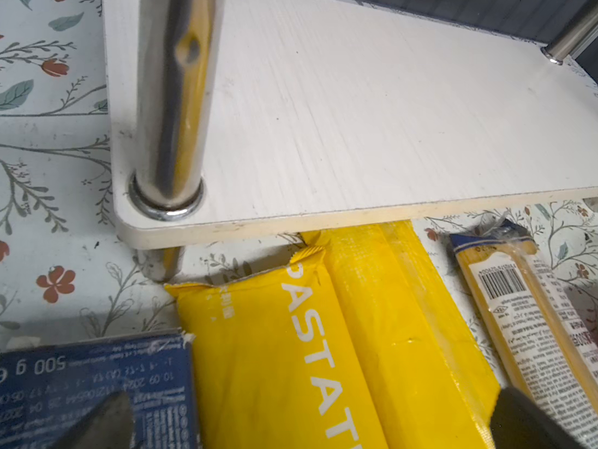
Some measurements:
Along the line the hand is pointing, how far ahead of the fingertips does the yellow spaghetti bag located at 426,371 lie? -> 7.3 centimetres
Find: distance between gripper tips and the narrow blue box located at 45,384. -> 10.2 centimetres
Must the end effector translate rightward to align with the yellow spaghetti bag located at 426,371? Write 1 for yes and 0 for no. -> 1
